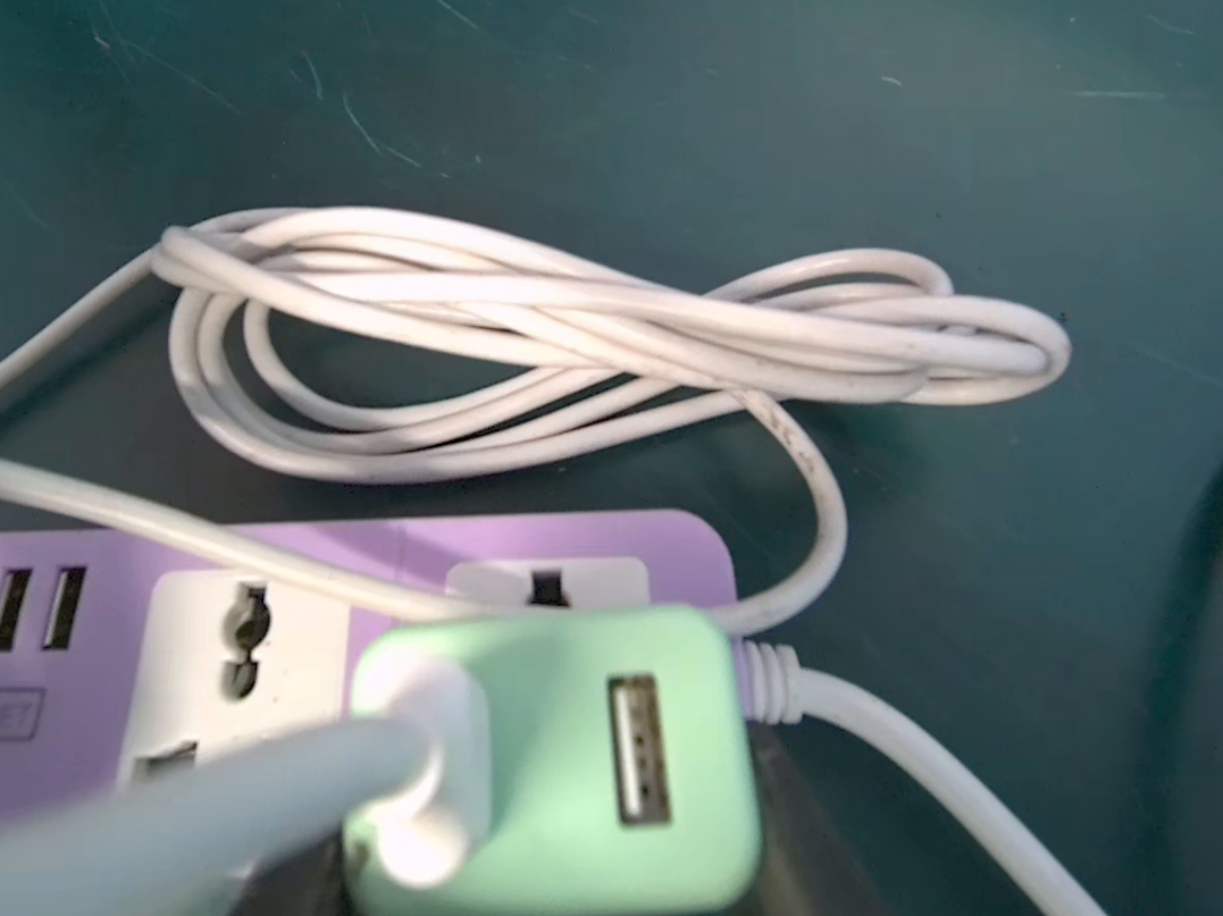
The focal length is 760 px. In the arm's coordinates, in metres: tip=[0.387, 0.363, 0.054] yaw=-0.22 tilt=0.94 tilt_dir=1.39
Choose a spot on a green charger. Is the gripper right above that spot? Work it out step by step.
Green charger: pixel (554, 771)
Going straight down, the gripper lands at: (541, 780)
Error right in the image: about 0.002 m
Error up in the image: about 0.000 m
Image right, in the arm's axes = (cos(yaw), sin(yaw)) = (cos(-0.22), sin(-0.22)) = (0.976, -0.218)
Image up, in the arm's axes = (-sin(yaw), cos(yaw)) = (0.218, 0.976)
Move = error right * image right + error up * image up = 0.002 * (0.976, -0.218) + 0.000 * (0.218, 0.976) = (0.002, 0.000) m
Target = tip + move = (0.387, 0.363) + (0.002, 0.000) = (0.389, 0.363) m
Length of the move = sqrt(0.002^2 + 0.000^2) = 0.002 m
Lined up (within 0.02 m)? 0.002 < 0.02, so yes
